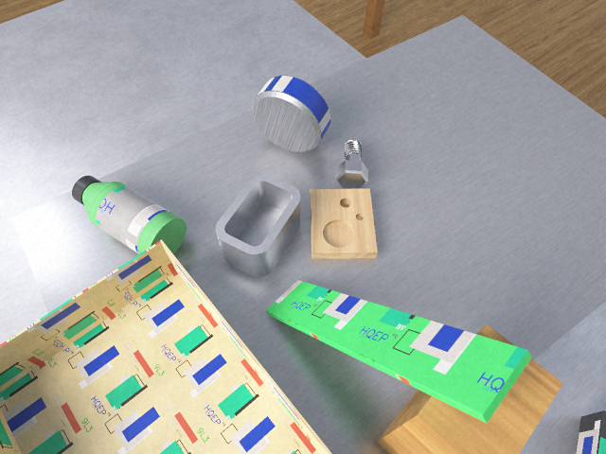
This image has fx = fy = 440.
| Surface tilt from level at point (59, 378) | 0° |
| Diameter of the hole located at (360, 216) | 0.8 cm |
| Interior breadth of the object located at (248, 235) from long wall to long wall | 4.0 cm |
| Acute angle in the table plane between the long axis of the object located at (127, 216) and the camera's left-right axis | 33° |
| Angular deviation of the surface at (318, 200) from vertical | 90° |
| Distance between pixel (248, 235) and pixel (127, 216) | 11.7 cm |
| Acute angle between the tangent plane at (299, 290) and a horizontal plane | 45° |
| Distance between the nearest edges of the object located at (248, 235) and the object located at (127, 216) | 3.9 cm |
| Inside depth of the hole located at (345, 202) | 1.0 cm |
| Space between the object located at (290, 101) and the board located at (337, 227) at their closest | 5.0 cm |
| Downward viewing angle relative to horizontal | 59° |
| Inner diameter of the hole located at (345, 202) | 1.2 cm |
